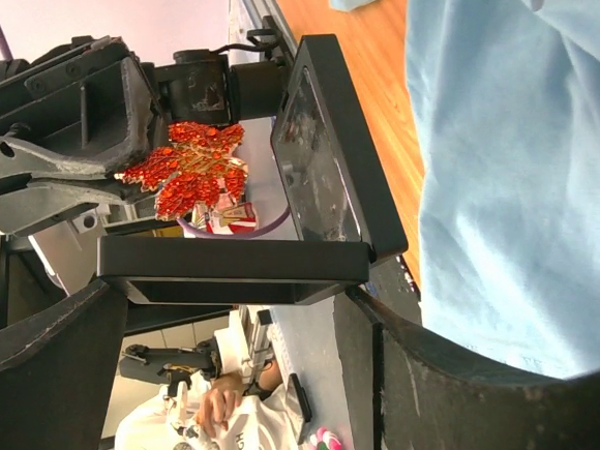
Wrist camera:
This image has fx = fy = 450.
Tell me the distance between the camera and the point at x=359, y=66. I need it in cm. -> 36.0 centimeters
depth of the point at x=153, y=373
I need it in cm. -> 102.4 centimeters
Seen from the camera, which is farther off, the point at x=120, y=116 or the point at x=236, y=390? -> the point at x=236, y=390
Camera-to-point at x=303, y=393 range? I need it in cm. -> 70.2 centimeters
